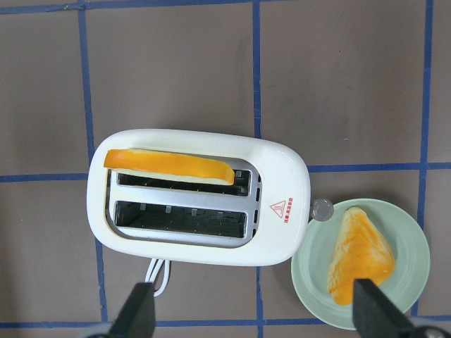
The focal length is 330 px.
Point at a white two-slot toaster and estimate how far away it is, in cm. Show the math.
Location: (249, 223)
Opposite edges: (87, 187), (309, 206)
Apparent size = sqrt((309 - 87)^2 + (206 - 187)^2) = 223 px
Physical size: about 21.7 cm
Depth = focal length * physical size / apparent size = 330 * 21.7 / 223 = 32.1 cm
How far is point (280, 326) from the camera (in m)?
0.506
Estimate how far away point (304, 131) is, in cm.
46.8
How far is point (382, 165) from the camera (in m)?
0.472
